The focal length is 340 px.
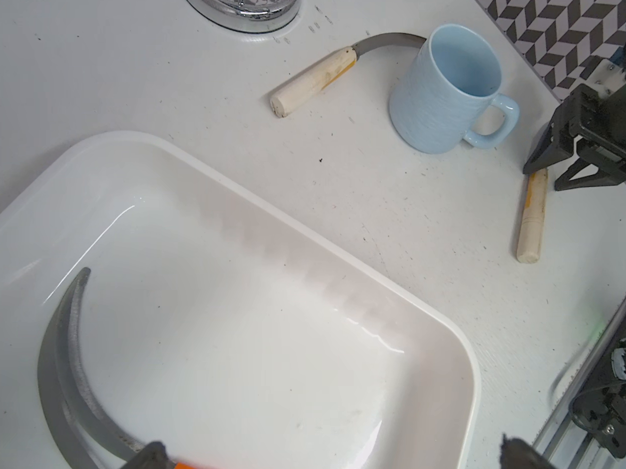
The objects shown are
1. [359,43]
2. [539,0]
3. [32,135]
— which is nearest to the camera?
[32,135]

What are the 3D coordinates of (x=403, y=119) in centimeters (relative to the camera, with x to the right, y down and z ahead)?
(10.5, -12.2, 39.3)

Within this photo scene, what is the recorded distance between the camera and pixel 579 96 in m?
0.376

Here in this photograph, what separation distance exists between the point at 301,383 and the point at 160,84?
1.009 ft

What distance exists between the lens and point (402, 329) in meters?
0.314

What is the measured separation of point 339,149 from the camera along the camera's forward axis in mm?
383

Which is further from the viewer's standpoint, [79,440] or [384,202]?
[384,202]

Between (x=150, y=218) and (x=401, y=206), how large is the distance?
259mm

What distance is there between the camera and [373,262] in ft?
1.142

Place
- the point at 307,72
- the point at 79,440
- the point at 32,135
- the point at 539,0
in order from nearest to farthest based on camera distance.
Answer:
the point at 79,440 → the point at 32,135 → the point at 307,72 → the point at 539,0

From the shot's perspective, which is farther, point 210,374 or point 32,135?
point 32,135

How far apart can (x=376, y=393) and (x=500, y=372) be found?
14.4cm

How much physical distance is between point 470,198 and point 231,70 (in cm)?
30.9

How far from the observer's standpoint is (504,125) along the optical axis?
0.391 metres

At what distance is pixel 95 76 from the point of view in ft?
1.098

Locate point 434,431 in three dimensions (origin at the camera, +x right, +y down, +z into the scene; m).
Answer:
(0.100, 0.153, 0.267)

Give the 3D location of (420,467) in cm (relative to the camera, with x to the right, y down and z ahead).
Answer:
(8.7, 17.8, 26.1)

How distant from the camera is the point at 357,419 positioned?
0.292m

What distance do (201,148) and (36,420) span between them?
0.248m

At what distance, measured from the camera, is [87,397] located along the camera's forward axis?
247 mm

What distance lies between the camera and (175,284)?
0.290 metres

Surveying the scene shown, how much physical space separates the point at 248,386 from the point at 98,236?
0.175m

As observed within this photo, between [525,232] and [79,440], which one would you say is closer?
[79,440]
